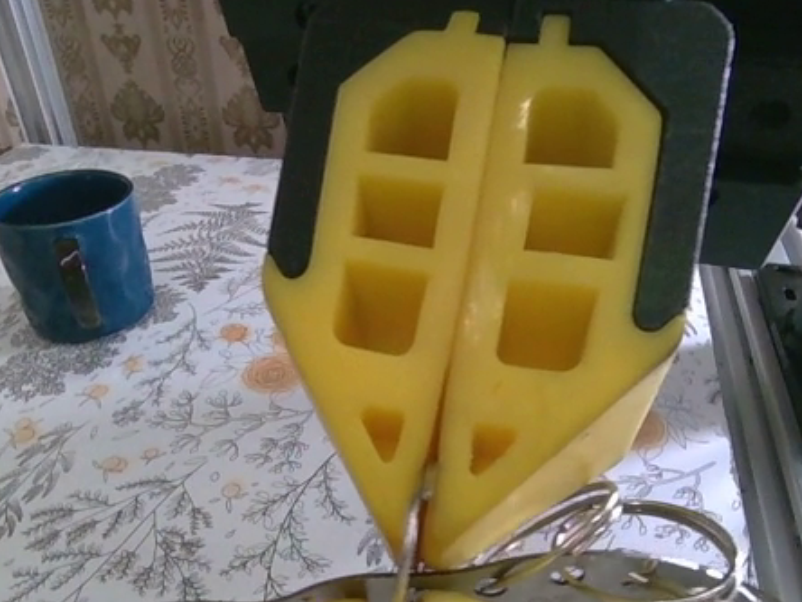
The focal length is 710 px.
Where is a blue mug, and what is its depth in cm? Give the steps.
Position in the image: (67, 226)
Edge pixels: (9, 274), (142, 233)
Size in the image = √((142 - 9)² + (274 - 233)²) = 139 px
Actual size ≈ 8.2 cm
Distance from the camera = focal length · actual size / size in the image = 710 · 8.2 / 139 = 41.9 cm
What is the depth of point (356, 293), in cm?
8.9
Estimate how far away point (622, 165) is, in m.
0.081
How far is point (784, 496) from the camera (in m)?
0.334
